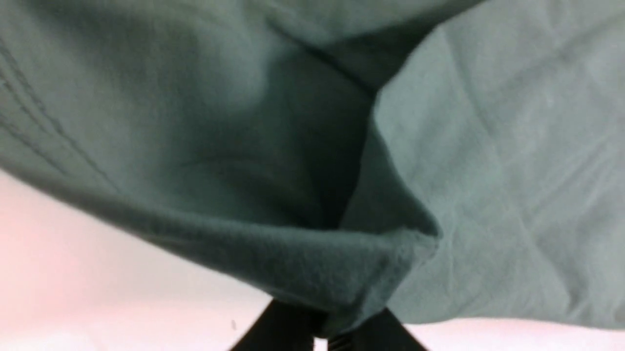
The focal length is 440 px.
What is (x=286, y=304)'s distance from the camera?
8.9cm

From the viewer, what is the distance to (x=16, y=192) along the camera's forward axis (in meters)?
0.129

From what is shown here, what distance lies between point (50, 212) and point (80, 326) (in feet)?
0.146

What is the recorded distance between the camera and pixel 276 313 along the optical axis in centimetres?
8.5

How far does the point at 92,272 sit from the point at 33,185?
0.036 m

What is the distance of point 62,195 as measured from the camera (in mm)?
129

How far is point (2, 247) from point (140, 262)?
4.0 centimetres

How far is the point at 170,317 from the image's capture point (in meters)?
0.162

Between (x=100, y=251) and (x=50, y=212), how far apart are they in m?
0.019

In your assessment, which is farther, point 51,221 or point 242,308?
point 242,308

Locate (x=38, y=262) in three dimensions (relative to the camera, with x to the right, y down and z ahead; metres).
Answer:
(-0.086, 0.026, 0.139)

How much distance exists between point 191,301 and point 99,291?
3.1cm

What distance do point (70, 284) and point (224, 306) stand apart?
5.3cm

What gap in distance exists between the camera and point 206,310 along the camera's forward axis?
0.545 ft

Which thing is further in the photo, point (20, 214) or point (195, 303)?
point (195, 303)

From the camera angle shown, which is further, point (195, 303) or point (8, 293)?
point (195, 303)

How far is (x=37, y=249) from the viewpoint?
0.137 metres

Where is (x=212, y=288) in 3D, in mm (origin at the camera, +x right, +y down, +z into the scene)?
(-38, 40, 163)

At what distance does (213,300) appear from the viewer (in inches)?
6.50

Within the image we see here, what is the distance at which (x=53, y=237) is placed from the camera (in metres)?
0.137

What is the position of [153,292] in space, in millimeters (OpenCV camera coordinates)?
(-57, 39, 156)
